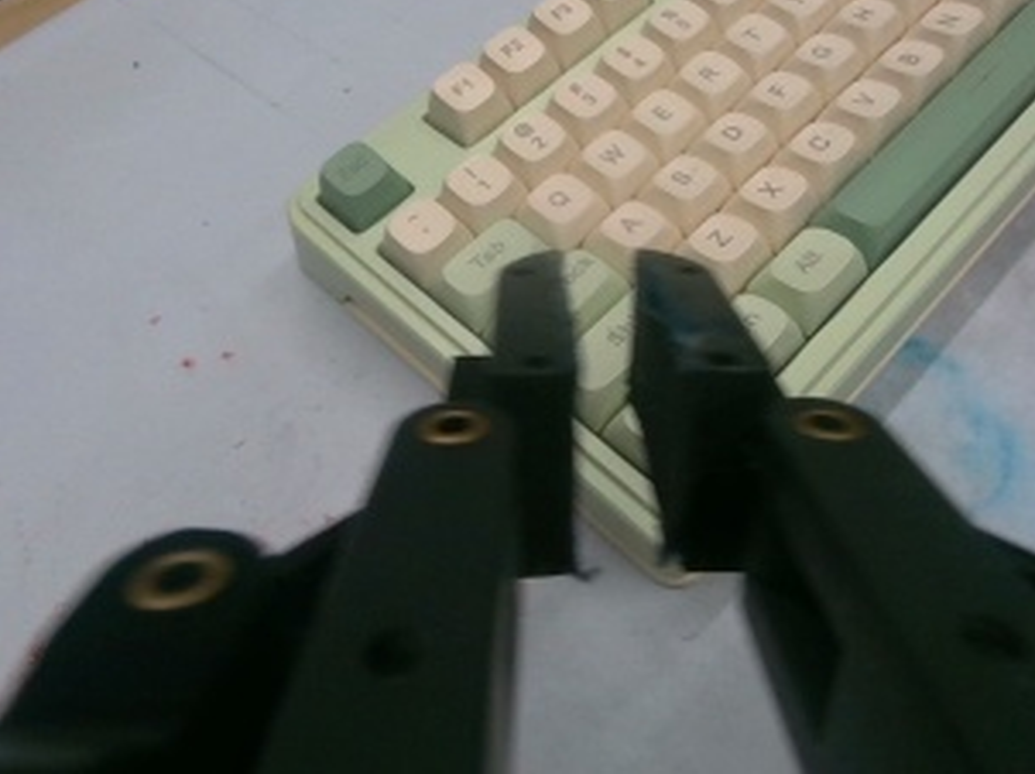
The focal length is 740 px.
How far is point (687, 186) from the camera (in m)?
0.18
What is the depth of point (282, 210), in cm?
24.3
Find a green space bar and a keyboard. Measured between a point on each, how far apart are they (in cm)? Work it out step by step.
Green space bar: at (920, 166), depth ≈ 17.2 cm
Keyboard: at (793, 114), depth ≈ 18.6 cm
Difference in the image plane ≈ 3.0 cm
Depth difference = 18.6 − 17.2 = 1.4 cm
Straight-line distance = √(difference in the image plane² + depth difference²) = √(3.0² + 1.4²) = 3.3 cm
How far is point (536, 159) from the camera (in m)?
0.19
